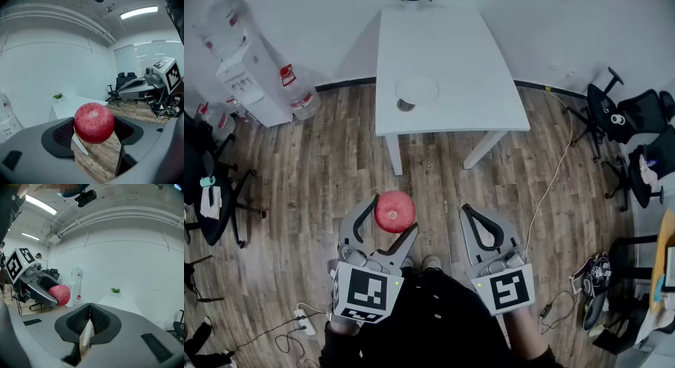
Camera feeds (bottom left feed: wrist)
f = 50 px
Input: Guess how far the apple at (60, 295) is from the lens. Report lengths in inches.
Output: Close to 6 inches.
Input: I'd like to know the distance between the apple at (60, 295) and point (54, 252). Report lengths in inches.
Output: ~152 inches
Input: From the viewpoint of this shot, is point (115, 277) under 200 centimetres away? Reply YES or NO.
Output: YES.
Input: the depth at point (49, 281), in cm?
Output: Somewhere near 18 centimetres.
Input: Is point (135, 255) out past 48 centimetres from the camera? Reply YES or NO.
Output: YES.
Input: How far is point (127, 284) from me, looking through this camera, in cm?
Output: I'd estimate 104 centimetres.
